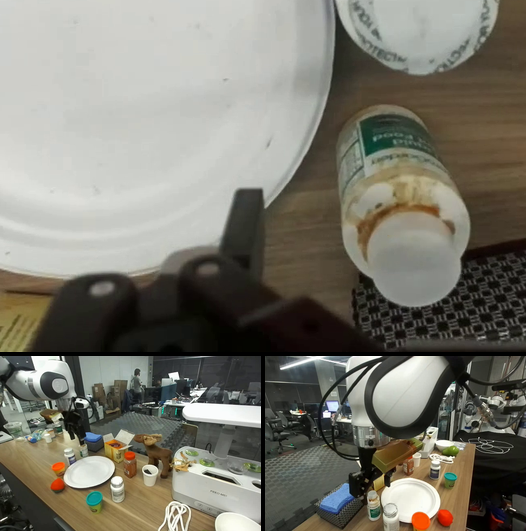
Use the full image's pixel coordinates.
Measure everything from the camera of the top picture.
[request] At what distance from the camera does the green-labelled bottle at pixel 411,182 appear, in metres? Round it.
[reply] Depth: 0.19 metres.
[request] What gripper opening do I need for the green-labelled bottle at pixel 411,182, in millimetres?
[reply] About 40 millimetres, judging by the image.
